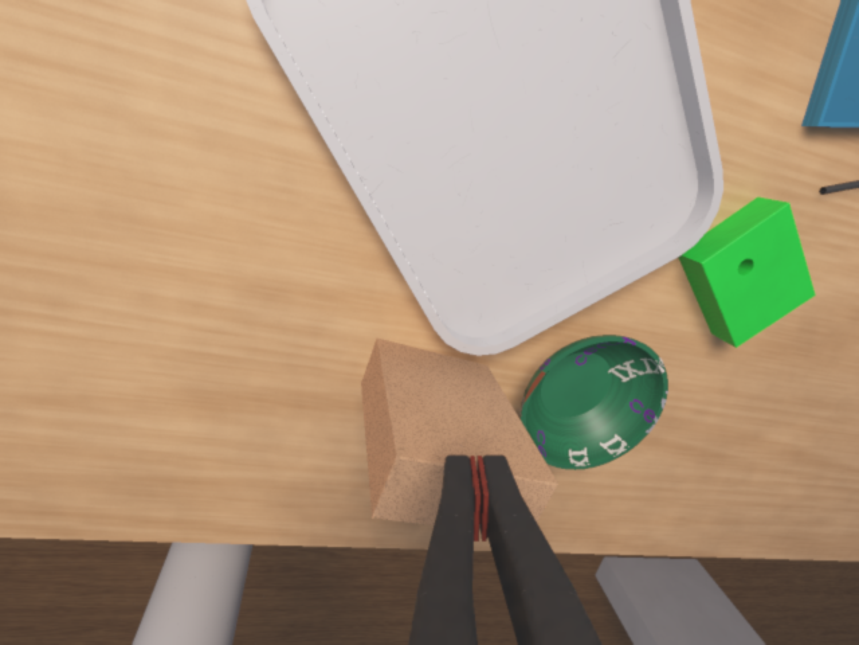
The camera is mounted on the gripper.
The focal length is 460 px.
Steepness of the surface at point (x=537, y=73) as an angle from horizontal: 0 degrees
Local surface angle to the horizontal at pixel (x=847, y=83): 0 degrees
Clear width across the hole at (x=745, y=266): 0.5 inches
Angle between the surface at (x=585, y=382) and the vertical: 90 degrees
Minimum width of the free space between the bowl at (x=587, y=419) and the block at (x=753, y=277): 2.2 inches
